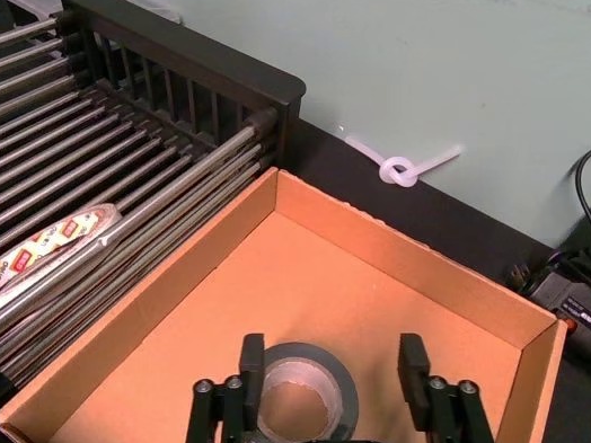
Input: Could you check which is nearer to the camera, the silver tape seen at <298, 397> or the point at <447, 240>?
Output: silver tape seen at <298, 397>
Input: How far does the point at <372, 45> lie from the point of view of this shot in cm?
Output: 31.1
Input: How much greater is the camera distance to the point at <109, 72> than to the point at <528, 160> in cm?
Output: 8.4
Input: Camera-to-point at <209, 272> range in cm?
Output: 28.1
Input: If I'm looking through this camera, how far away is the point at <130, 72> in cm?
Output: 35.3
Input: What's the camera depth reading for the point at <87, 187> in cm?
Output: 32.2
